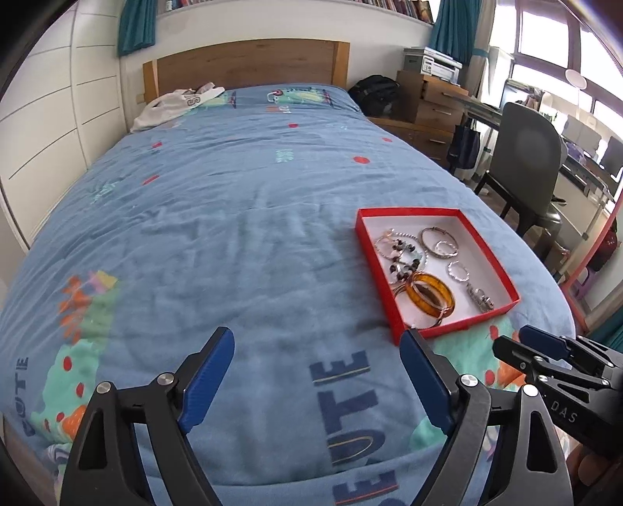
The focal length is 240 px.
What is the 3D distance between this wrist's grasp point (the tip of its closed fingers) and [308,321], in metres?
0.132

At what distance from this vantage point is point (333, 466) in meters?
0.163

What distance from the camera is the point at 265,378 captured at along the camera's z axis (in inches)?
8.45

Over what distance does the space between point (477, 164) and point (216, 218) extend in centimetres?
203.9

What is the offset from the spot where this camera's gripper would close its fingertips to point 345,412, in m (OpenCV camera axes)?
(0.028, 0.105, 0.066)

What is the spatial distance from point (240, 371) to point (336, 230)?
24.0 cm

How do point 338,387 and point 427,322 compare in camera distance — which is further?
point 427,322

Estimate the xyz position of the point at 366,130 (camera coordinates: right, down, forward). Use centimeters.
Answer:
(20.6, -54.9, 85.1)

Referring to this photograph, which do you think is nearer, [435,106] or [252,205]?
[252,205]

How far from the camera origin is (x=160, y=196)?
1.357ft

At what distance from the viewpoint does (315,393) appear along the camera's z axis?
0.682 ft

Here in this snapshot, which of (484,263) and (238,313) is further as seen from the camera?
(484,263)

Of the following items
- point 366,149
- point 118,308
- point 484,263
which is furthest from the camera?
point 366,149

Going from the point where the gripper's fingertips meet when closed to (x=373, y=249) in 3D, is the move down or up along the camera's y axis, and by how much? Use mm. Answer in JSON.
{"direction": "up", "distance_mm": 55}

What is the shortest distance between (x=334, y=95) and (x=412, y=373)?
155.6cm

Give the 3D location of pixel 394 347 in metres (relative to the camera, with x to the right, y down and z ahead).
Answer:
(0.086, 0.090, 0.243)

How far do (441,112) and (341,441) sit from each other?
2.032 metres

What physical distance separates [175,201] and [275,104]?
3.383ft

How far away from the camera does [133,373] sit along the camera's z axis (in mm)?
191

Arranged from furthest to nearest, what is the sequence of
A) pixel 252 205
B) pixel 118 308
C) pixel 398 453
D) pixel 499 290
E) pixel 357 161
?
pixel 357 161 → pixel 252 205 → pixel 499 290 → pixel 118 308 → pixel 398 453

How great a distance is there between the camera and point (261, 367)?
0.222 metres

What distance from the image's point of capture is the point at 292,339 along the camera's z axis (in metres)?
0.244

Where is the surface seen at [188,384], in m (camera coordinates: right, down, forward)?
(-0.044, 0.041, 0.067)

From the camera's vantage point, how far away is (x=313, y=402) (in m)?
0.202

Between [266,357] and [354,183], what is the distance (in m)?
0.388

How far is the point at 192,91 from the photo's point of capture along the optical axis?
41.04 inches

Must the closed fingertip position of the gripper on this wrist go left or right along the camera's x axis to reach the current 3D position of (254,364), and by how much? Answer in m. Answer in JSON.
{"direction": "left", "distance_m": 0.063}
